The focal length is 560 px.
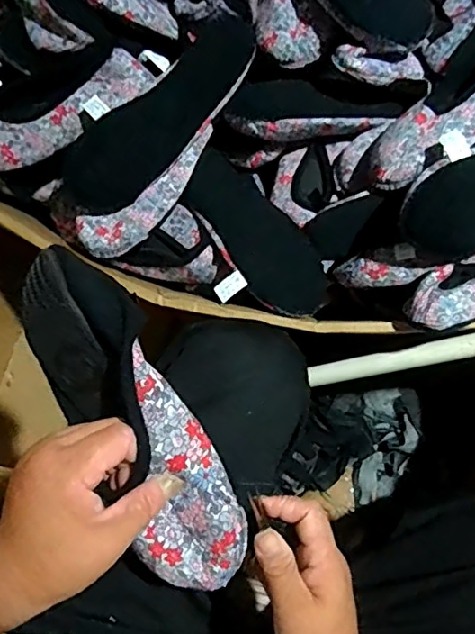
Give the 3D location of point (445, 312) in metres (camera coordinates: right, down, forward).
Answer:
(0.210, -0.005, 0.550)

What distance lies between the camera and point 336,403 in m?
0.746

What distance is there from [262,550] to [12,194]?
0.588 meters

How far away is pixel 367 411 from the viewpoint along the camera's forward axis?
2.483 ft

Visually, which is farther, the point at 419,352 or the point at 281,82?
the point at 281,82

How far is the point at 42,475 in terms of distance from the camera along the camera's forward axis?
0.310 meters

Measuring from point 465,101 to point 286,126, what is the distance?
0.631 ft

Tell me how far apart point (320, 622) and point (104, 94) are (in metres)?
0.601

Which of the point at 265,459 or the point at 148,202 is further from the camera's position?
the point at 148,202

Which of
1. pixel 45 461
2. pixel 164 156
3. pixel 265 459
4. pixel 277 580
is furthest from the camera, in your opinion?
pixel 164 156

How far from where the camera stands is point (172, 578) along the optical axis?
0.364 m

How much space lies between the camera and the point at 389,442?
0.748 m

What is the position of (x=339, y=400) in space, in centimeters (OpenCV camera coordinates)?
(14.0, 11.4, 74.6)

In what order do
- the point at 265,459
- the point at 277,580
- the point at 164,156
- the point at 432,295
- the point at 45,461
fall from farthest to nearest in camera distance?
the point at 164,156, the point at 432,295, the point at 265,459, the point at 277,580, the point at 45,461

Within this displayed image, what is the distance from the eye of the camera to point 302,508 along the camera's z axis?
1.242 ft

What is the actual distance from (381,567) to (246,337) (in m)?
0.223

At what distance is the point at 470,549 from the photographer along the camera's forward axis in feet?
1.342

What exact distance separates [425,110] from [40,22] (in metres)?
0.440

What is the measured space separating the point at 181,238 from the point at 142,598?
1.346 ft

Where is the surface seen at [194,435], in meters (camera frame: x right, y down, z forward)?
(-0.026, 0.075, 0.347)

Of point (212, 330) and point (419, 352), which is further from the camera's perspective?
point (419, 352)

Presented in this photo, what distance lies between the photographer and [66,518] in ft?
0.982

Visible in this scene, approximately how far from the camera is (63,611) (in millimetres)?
389
